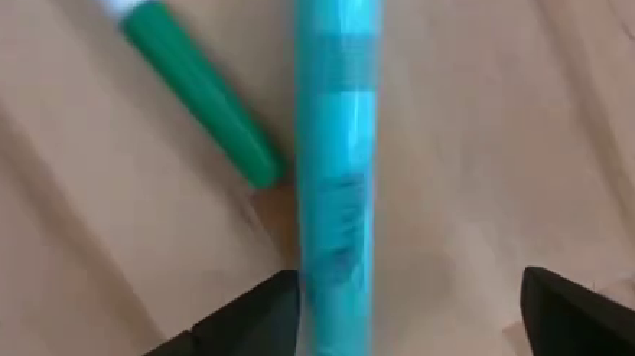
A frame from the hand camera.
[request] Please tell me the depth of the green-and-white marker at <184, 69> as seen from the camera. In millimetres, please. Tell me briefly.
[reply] Measured from the camera, the green-and-white marker at <184, 69> is 111 mm away.
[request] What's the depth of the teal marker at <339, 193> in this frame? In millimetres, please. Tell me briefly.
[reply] In this image, the depth of the teal marker at <339, 193> is roughly 103 mm.
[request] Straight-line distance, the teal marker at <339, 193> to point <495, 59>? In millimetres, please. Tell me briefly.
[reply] The segment joining the teal marker at <339, 193> and point <495, 59> has a length of 48 mm.
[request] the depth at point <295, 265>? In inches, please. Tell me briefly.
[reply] Point <295, 265> lies at roughly 4.9 in from the camera.
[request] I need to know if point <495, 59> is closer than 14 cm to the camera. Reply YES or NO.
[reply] YES.
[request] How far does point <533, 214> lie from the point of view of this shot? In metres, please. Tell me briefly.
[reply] From the viewpoint of this photo, point <533, 214> is 0.113 m away.
